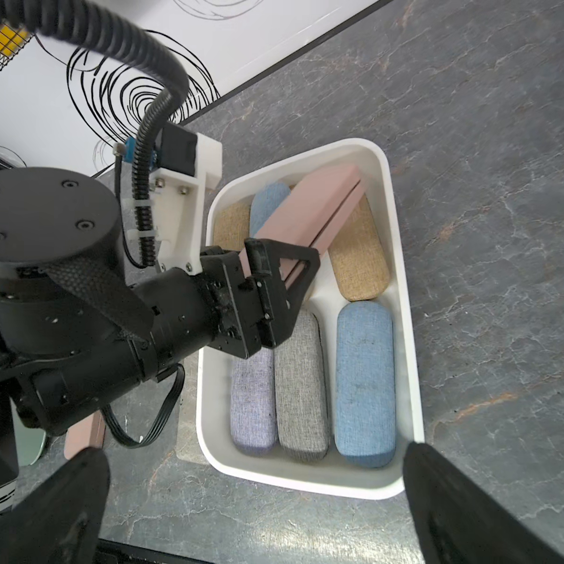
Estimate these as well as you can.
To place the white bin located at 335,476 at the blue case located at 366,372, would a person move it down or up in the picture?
up
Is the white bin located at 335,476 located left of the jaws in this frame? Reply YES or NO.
NO
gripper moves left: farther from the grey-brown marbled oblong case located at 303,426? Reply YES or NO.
YES
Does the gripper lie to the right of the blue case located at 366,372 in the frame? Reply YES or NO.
NO
